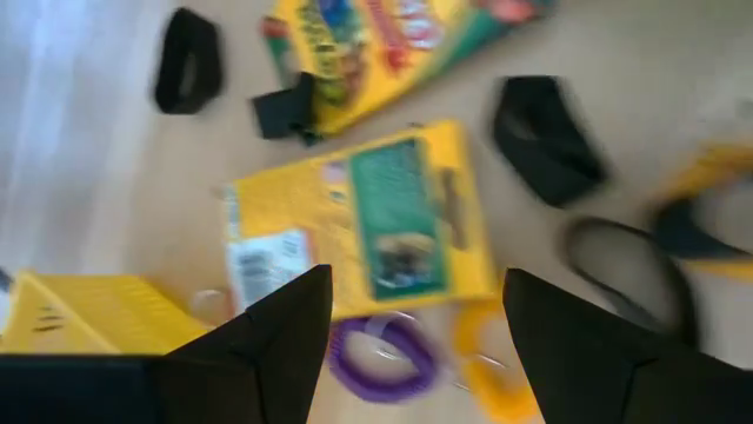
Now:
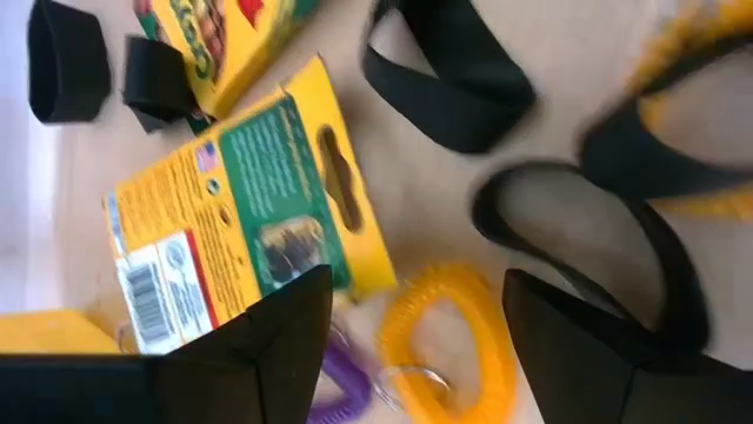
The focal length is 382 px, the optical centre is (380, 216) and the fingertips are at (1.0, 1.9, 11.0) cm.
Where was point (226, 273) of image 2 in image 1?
[339, 268]
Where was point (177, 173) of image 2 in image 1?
[302, 180]
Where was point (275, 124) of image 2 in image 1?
[404, 157]
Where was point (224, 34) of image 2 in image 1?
[363, 76]
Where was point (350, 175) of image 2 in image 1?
[464, 209]
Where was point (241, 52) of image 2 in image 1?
[379, 93]
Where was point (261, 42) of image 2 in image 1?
[399, 91]
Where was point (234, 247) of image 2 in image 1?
[350, 248]
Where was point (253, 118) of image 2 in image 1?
[383, 149]
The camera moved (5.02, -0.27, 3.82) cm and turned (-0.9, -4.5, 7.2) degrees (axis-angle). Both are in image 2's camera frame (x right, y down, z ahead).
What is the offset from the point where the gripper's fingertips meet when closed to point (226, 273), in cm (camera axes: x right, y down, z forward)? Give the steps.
Same point in image 1: (339, 268)
Lens distortion: small
Corrected for the turn = (339, 268) rotated by (0.9, 4.5, -7.2) degrees = (376, 265)
Parallax in x = 376 - 226 = 150 px
Pixels from centre = 376 - 380 = -4 px
Depth = (focal length × move right - pixels from centre × move ahead) / parallax = (382 × 5.02 - (-4) × 3.82) / 150 = (1917.64 - (-15.28)) / 150 = 1932.92 / 150 = 12.9 cm
Right of the camera = (x - centre x) × depth / focal length = (226 - 380) × 12.9 / 382 = -5.2 cm
Down from the camera = (y - centre y) × depth / focal length = (273 - 216) × 12.9 / 382 = 1.9 cm
Offset = (right, down, depth) - fingertips = (-5.2, 1.9, 12.9) - (1.0, 1.9, 11.0) = (-6.2, 0.0, 1.9) cm
Between the fingers? no
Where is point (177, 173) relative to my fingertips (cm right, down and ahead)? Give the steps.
Same point in image 1: (302, 180)
Lens distortion: small
Corrected for the turn = (302, 180) rotated by (0.9, 4.5, -7.2) degrees = (328, 183)
Parallax in x = 328 - 177 = 151 px
Pixels from centre = 328 - 380 = -52 px
Depth = (focal length × move right - pixels from centre × move ahead) / parallax = (382 × 5.02 - (-52) × 3.82) / 151 = (1917.64 - (-198.64)) / 151 = 2116.28 / 151 = 14.0 cm
Right of the camera = (x - centre x) × depth / focal length = (177 - 380) × 14.0 / 382 = -7.4 cm
Down from the camera = (y - centre y) × depth / focal length = (173 - 216) × 14.0 / 382 = -1.6 cm
Offset = (right, down, depth) - fingertips = (-7.4, -1.6, 14.0) - (1.0, 1.9, 11.0) = (-8.4, -3.5, 3.0) cm
Between the fingers? no
